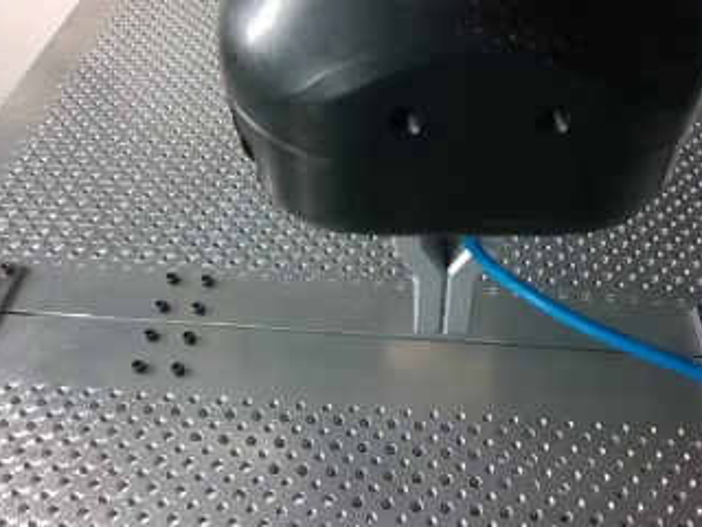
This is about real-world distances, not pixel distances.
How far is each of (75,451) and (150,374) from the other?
0.242 feet

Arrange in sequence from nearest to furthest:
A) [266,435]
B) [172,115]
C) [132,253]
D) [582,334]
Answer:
1. [266,435]
2. [582,334]
3. [132,253]
4. [172,115]

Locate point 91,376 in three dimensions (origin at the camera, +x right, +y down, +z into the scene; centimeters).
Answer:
(-19.8, 8.7, 52.3)

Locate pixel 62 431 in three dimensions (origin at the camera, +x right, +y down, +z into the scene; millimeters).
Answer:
(-207, 121, 491)

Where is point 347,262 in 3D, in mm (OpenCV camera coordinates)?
(-3, -1, 595)

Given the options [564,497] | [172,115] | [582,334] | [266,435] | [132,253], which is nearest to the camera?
[564,497]

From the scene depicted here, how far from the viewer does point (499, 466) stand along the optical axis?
46.0 centimetres

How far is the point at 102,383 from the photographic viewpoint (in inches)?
20.40

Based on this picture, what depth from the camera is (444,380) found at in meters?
0.509

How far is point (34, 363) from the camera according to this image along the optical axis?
53.3cm

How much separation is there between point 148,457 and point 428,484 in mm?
197

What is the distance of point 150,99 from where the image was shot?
767 millimetres

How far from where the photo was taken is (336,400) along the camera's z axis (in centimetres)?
50.0

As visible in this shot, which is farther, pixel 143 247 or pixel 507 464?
pixel 143 247

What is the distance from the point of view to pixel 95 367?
52.8 centimetres

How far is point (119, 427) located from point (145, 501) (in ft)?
0.210

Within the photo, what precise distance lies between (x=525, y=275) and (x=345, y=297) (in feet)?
0.525

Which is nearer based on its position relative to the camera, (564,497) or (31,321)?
(564,497)

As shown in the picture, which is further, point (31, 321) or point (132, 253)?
point (132, 253)

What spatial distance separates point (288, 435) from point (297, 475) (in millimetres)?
31

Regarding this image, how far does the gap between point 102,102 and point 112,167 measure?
118 mm

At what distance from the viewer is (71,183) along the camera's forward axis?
2.216 ft

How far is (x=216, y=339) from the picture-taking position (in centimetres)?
54.3
